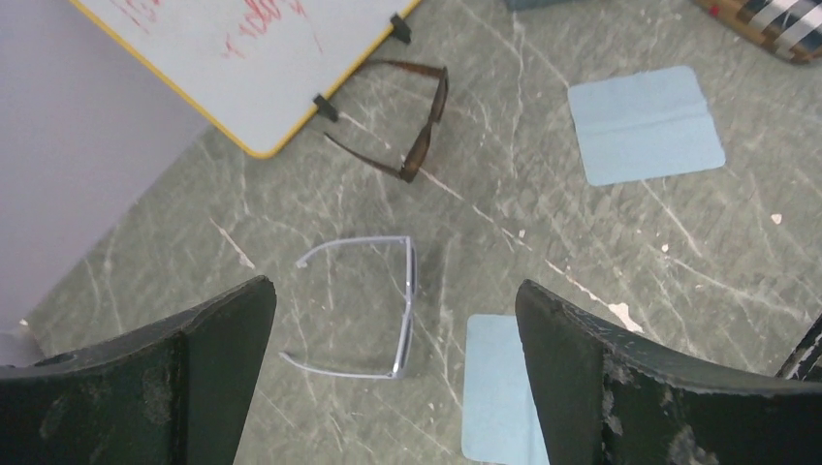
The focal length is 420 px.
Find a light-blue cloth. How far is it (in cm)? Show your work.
Location: (643, 121)
Edge pixels: (578, 139), (709, 114)
Span in the image = √((709 − 578)² + (139 − 114)²) = 133 px
Actual span ≈ 14.0 cm
Distance from the camera = focal length × actual span ÷ span in the image = 420 × 14.0 ÷ 133 = 44.2 cm
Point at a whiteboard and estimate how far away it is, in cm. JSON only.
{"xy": [246, 55], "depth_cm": 49.2}
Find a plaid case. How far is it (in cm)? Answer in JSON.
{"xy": [777, 23], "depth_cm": 43.5}
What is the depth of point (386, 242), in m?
0.491
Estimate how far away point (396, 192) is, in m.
0.509
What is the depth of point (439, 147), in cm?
51.5
